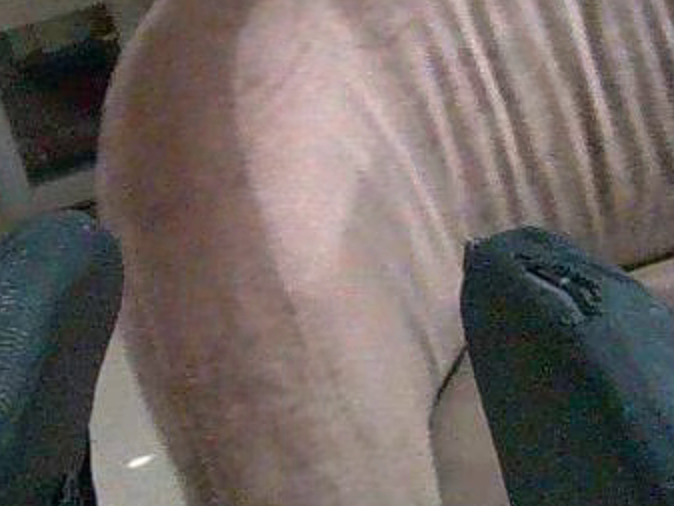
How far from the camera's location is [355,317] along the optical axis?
17.31 inches

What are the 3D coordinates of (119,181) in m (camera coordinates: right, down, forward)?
(-0.127, -0.042, 0.470)

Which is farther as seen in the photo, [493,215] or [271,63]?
[493,215]

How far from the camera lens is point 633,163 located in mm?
732

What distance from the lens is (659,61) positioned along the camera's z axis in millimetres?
721

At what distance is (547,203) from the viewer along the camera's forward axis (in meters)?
0.701

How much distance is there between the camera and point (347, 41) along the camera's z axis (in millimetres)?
572

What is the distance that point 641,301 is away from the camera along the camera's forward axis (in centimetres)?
8.1

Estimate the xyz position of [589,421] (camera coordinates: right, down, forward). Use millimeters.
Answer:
(21, 14, 74)

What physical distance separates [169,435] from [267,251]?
0.354 feet

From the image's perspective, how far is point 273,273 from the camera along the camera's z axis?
0.431m

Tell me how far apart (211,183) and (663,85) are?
45.1cm

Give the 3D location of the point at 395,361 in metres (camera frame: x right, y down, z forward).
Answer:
(0.030, 0.058, 0.456)

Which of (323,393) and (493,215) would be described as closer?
(323,393)

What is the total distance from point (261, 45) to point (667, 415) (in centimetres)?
48.4

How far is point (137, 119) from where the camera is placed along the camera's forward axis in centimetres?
48.8

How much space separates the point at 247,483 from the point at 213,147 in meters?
0.184

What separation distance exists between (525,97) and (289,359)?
35.4cm

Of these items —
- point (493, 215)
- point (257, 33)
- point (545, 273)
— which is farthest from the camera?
point (493, 215)

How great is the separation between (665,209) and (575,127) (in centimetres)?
13.4

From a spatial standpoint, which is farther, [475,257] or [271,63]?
[271,63]

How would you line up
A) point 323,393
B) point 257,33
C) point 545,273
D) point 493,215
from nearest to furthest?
point 545,273 < point 323,393 < point 257,33 < point 493,215

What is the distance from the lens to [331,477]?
1.376ft
